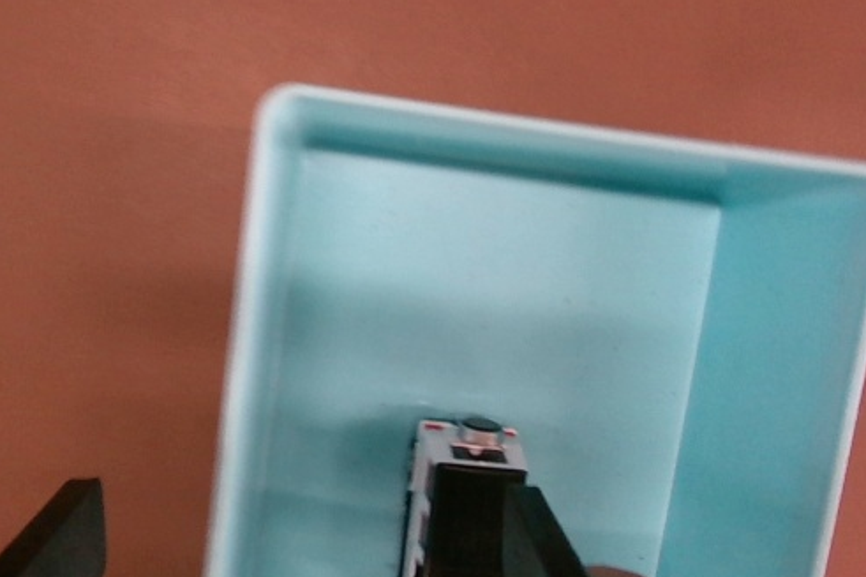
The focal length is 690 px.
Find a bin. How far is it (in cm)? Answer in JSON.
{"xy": [240, 412], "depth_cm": 26.4}
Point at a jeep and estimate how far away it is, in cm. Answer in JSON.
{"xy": [461, 554], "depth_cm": 30.8}
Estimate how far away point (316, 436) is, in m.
0.360
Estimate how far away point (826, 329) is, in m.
0.280
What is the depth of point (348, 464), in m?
0.362
